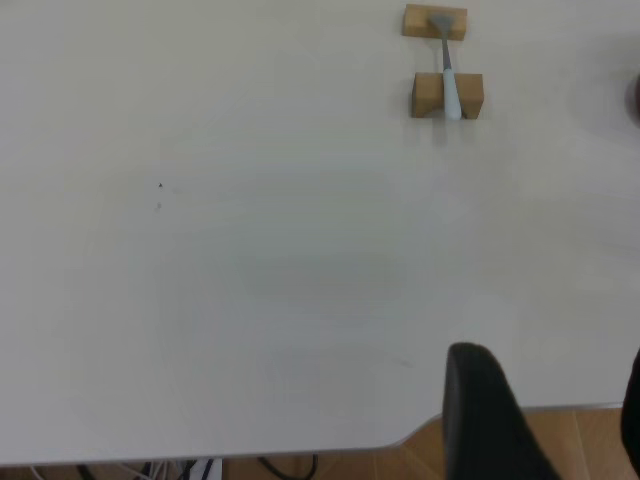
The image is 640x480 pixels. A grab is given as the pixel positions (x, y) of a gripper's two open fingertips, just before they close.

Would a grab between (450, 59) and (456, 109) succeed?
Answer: No

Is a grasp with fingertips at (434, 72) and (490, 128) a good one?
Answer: Yes

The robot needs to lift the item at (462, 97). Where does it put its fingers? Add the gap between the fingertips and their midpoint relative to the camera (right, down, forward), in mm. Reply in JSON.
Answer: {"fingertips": [[398, 101], [490, 120]], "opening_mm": 85, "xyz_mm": [108, -126, 568]}

